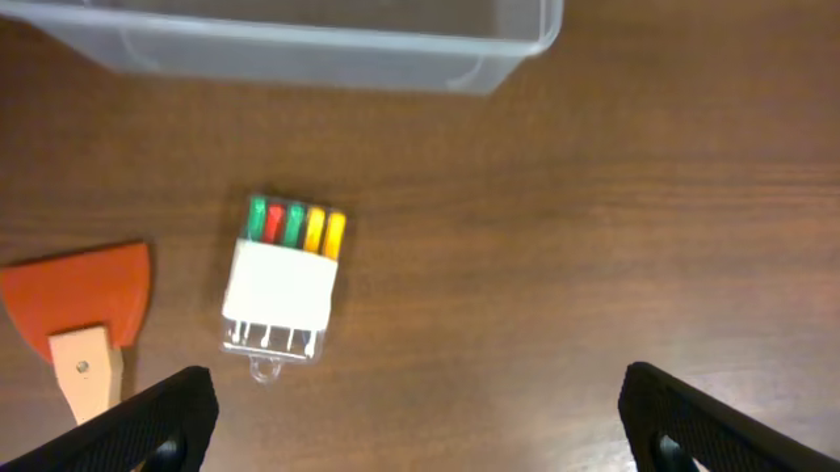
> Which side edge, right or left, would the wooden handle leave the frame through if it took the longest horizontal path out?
Right
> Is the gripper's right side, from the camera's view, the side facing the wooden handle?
No
